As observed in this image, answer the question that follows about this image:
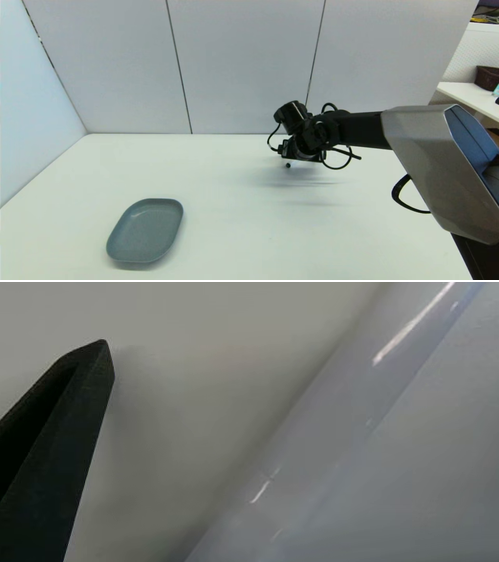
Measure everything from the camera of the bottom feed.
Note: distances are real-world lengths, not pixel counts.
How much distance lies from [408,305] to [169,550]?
0.231ft

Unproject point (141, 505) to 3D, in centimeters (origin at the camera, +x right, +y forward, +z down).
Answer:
(-2.2, 13.3, 1.7)

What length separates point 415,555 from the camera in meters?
0.127

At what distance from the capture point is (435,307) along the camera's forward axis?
120 millimetres

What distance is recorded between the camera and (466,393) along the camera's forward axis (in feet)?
0.414

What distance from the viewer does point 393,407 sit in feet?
0.420

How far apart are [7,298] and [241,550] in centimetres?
7.4

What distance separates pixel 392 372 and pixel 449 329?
0.016 meters

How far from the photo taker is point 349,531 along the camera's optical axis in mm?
128

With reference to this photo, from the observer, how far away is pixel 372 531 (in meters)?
0.128

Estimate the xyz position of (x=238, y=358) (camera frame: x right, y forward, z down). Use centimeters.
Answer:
(-0.2, 13.0, -1.3)

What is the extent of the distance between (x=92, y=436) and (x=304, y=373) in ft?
0.145

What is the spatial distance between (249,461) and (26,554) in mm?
52

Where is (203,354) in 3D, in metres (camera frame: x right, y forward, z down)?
(-0.009, 0.131, -0.014)

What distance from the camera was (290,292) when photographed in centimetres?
12.9

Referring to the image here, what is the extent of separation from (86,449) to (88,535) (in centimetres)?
2.8

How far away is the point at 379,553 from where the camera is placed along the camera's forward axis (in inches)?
5.01

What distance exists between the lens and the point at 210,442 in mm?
131
